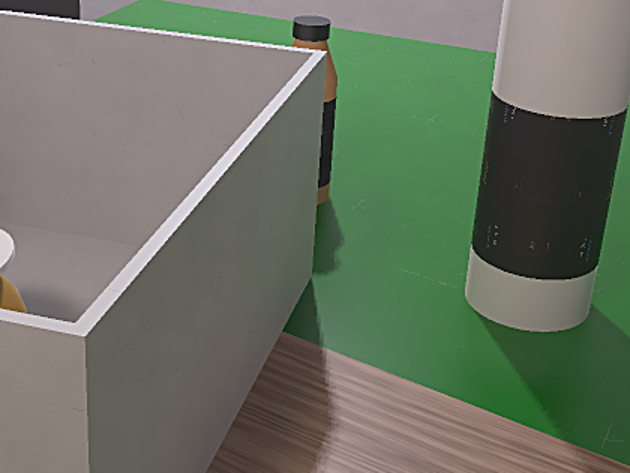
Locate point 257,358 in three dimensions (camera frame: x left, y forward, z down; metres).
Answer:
(0.036, 0.675, 0.074)

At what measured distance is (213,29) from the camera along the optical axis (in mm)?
1370

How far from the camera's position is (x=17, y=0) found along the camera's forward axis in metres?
1.40

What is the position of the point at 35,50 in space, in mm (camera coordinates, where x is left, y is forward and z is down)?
(200, 773, -133)

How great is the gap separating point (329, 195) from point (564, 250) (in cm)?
26.0

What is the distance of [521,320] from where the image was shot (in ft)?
2.48

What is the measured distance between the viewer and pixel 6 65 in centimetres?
78.4

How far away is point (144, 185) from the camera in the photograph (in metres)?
0.80

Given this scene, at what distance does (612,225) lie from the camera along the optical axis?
0.92 meters

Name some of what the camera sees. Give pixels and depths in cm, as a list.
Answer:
- bottle [558, 105]: 68.6 cm

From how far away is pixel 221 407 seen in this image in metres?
0.61

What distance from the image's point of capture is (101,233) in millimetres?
826
